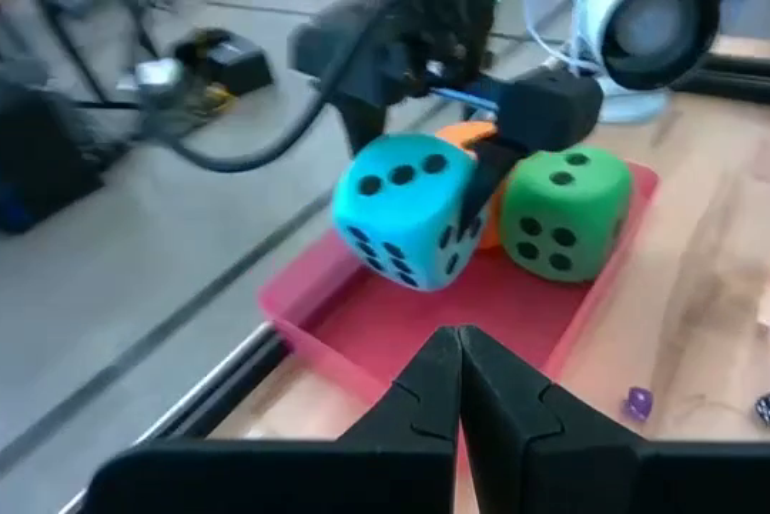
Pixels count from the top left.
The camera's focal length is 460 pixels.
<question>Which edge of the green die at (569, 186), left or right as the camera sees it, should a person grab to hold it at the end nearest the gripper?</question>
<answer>Left.</answer>
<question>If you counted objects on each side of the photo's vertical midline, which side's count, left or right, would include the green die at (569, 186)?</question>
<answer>Right.</answer>
